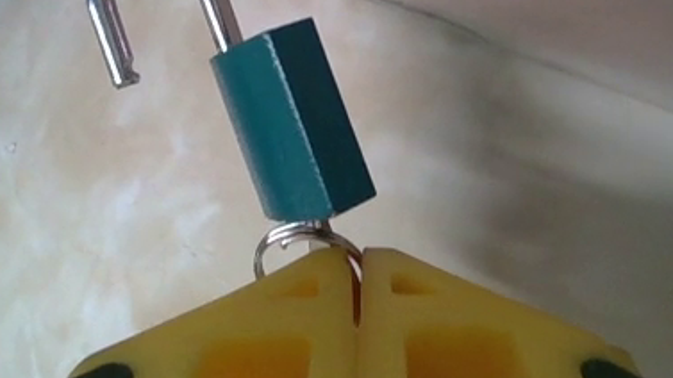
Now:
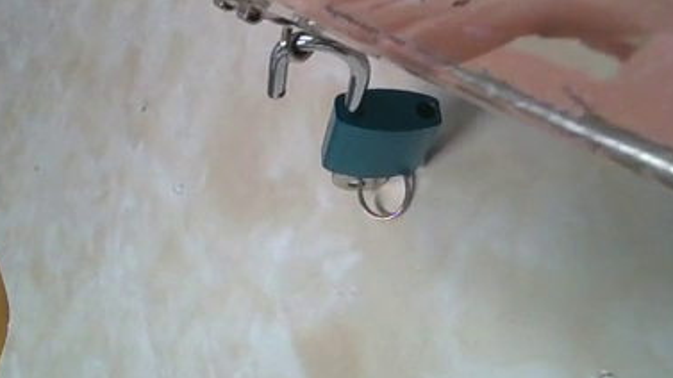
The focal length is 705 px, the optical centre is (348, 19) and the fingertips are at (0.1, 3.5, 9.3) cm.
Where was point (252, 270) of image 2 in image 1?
[91, 233]
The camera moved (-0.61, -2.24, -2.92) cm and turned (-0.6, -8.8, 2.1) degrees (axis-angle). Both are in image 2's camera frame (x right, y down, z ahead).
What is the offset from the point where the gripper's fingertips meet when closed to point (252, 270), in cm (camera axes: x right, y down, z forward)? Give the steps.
Same point in image 1: (91, 233)
Lens distortion: small
Corrected for the turn = (91, 233) rotated by (0.6, 8.8, -2.1) degrees = (216, 223)
Disparity in y = 223 - 270 = -47 px
Pixels from centre = 223 - 19 = 204 px
Depth = (focal length * move down - pixels from centre * move ahead) / disparity = (705 * (-2.24) - 204 * (-2.92)) / (-47) = (-1579.2 - (-595.68)) / (-47) = -983.52 / (-47) = 20.9 cm
Right of the camera = (x - centre x) * depth / focal length = (252 - 348) * 20.9 / 705 = -2.8 cm
Down from the camera = (y - centre y) * depth / focal length = (270 - 19) * 20.9 / 705 = 7.4 cm
From the fingertips = (right, down, depth) - fingertips = (-2.8, 7.4, 20.9) - (0.1, 3.5, 9.3) = (-2.9, 3.9, 11.6) cm
Between the fingers? no
